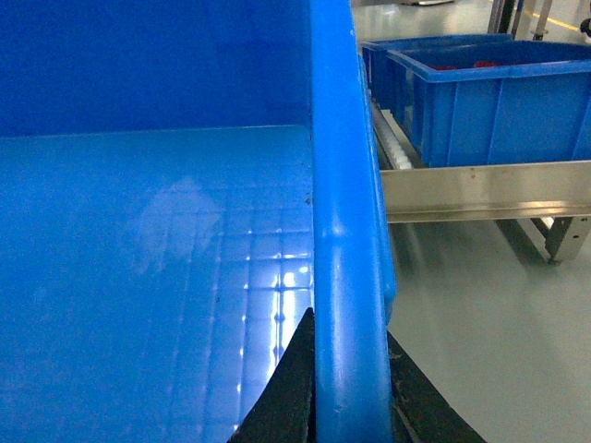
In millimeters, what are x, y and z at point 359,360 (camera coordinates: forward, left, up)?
(72, -11, -25)

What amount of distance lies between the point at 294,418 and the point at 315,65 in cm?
10.3

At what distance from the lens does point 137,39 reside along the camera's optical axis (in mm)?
248

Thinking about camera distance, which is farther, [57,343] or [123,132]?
[123,132]

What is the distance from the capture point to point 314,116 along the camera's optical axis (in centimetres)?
10.8

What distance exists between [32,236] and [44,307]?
0.214ft

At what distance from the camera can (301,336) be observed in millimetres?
85

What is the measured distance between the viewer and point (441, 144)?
673 millimetres

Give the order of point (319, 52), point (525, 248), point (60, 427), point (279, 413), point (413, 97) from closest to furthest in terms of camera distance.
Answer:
1. point (279, 413)
2. point (319, 52)
3. point (60, 427)
4. point (413, 97)
5. point (525, 248)

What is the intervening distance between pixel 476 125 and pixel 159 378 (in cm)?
63.7

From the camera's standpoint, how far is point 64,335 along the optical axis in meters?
0.24

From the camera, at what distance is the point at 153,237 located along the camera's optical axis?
0.28m

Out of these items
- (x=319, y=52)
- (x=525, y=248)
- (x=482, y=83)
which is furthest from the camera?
(x=525, y=248)

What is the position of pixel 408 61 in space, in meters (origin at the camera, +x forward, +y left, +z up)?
(0.762, -0.222, 0.349)

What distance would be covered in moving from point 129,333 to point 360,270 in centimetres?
21.0

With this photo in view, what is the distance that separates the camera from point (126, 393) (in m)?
0.22

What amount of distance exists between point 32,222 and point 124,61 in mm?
146

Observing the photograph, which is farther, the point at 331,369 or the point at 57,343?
the point at 57,343

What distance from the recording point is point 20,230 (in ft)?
0.95

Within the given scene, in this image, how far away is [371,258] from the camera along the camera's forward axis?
0.282 ft

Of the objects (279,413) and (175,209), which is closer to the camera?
(279,413)

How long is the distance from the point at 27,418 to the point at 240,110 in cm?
25.7

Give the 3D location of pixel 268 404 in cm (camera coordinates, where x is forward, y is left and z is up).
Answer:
(6.7, 0.6, -3.2)
